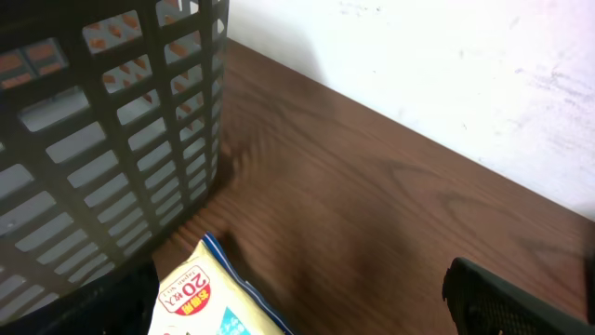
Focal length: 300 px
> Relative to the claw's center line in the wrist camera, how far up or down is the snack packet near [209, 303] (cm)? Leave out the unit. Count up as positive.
-13.4
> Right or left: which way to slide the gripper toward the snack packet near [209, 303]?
left
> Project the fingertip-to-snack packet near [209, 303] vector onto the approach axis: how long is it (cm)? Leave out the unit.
9.9
